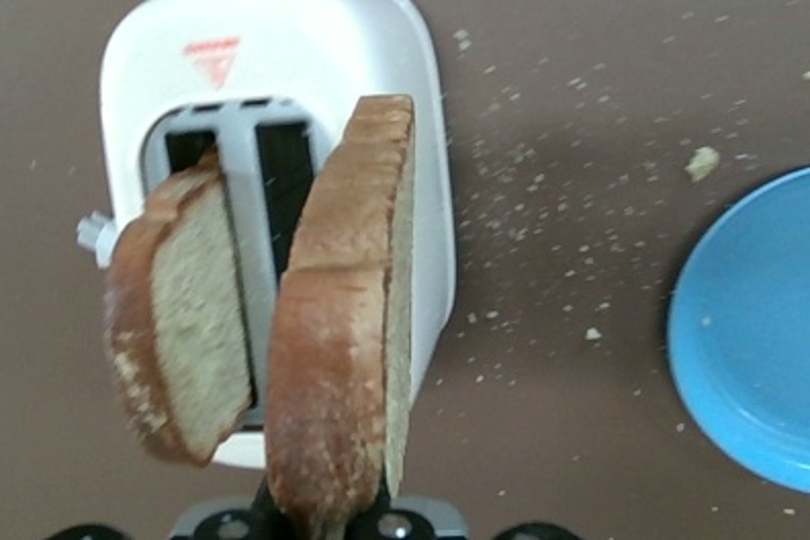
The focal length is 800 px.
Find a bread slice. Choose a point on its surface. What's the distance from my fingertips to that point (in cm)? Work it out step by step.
Where the fingertips would meet: pixel (331, 466), depth ≈ 16.4 cm
Bread slice: pixel (176, 336), depth ≈ 29.6 cm
Forward = object depth − fingertip depth = 29.6 − 16.4 = 13.2 cm
Right of the fingertips ≈ -6.6 cm
Down from the fingertips ≈ 0.1 cm
Distance = √(forward² + right² + down²) = √(13.2² + (-6.6)² + 0.1²) = 14.8 cm
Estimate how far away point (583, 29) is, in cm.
45.6
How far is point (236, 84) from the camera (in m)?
0.328
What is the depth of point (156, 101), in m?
0.335
